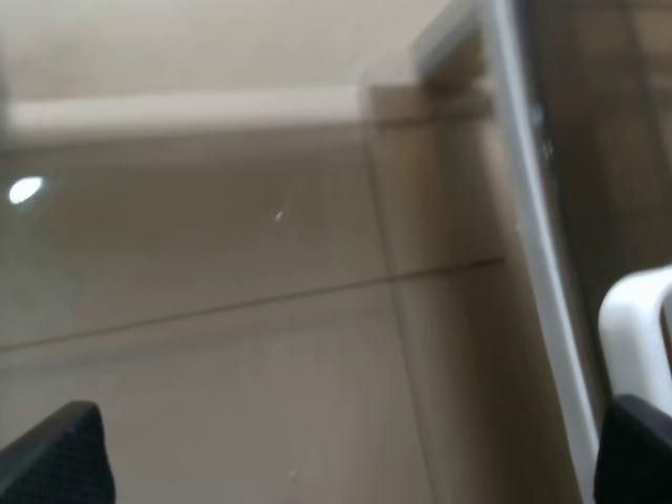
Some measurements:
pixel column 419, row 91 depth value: 290 millimeters
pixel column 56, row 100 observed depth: 234 millimeters
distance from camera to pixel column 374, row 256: 272 millimeters
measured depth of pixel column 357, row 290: 267 millimeters
